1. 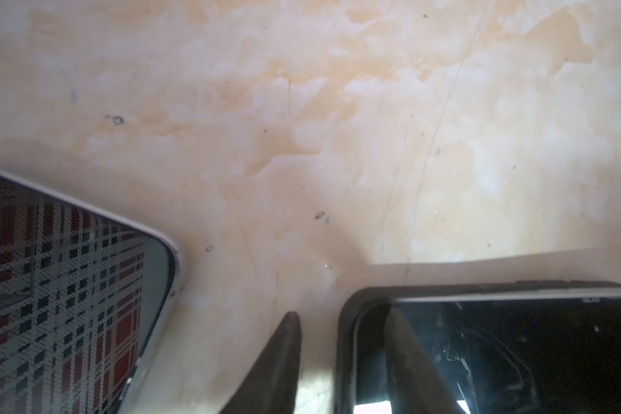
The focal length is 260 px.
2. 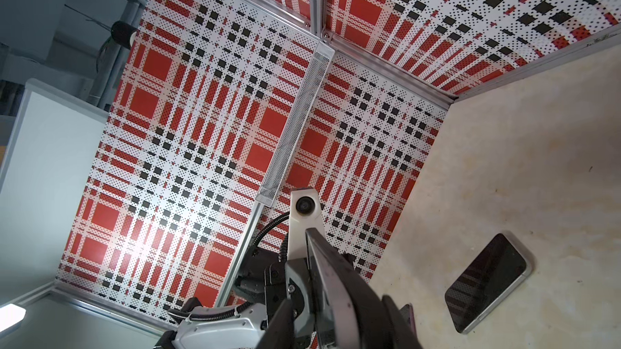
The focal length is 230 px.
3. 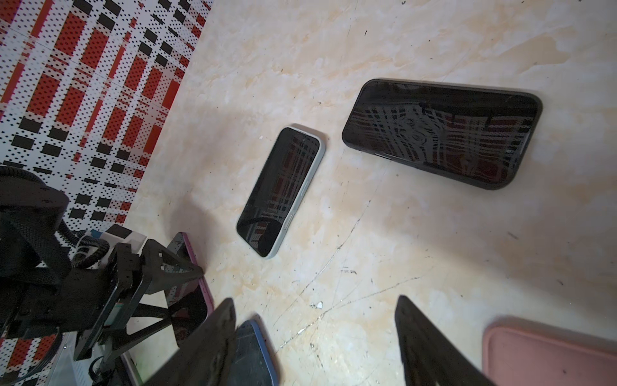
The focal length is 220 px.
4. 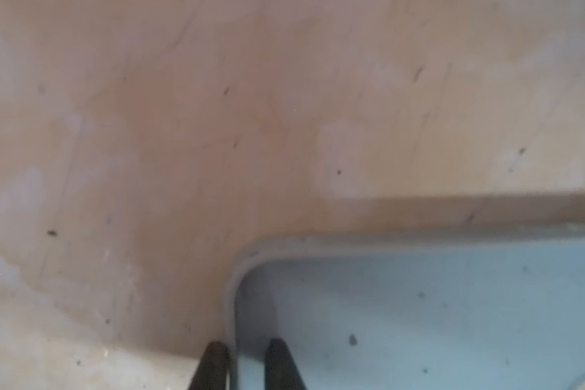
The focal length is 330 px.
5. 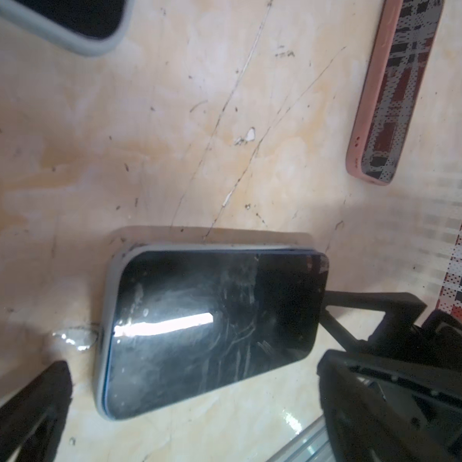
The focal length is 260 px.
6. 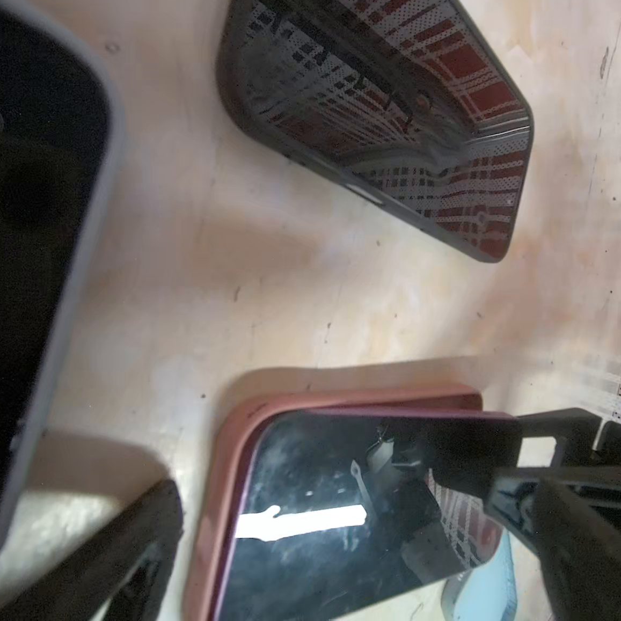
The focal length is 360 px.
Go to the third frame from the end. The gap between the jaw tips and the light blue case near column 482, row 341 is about seven centimetres.
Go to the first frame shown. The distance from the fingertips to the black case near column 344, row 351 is one centimetre.
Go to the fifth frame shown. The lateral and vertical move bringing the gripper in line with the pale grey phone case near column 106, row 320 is three centimetres left and one centimetre up.
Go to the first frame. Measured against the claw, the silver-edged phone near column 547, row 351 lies right.
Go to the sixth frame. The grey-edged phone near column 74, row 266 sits eight centimetres from the gripper's fingertips.
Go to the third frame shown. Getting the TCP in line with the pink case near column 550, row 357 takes fifteen centimetres right and six centimetres down.
